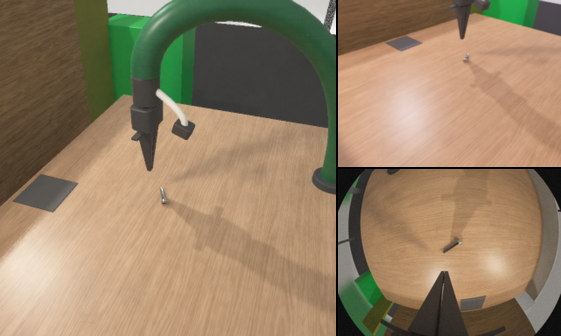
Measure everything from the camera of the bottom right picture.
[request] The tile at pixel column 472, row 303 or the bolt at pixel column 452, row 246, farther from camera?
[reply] The tile
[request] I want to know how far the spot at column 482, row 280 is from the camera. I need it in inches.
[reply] 8.8 in
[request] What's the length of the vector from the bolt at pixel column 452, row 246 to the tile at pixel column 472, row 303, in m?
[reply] 0.272 m
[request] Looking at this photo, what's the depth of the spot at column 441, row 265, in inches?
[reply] 8.2 in
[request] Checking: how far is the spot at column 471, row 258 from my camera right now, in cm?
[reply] 20.0 cm
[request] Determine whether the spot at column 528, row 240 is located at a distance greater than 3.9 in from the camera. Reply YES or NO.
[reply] YES
